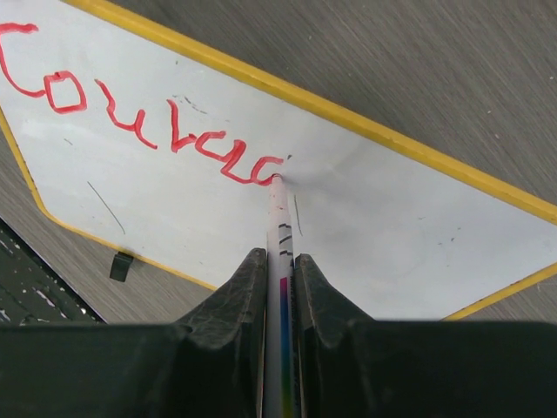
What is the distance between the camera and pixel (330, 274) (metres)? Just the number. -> 0.235
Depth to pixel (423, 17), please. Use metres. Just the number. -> 0.305
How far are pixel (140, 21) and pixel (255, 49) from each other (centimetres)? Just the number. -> 18.3
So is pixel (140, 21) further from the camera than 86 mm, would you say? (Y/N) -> Y
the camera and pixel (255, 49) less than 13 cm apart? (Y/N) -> N
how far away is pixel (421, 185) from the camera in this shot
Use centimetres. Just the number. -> 16.0
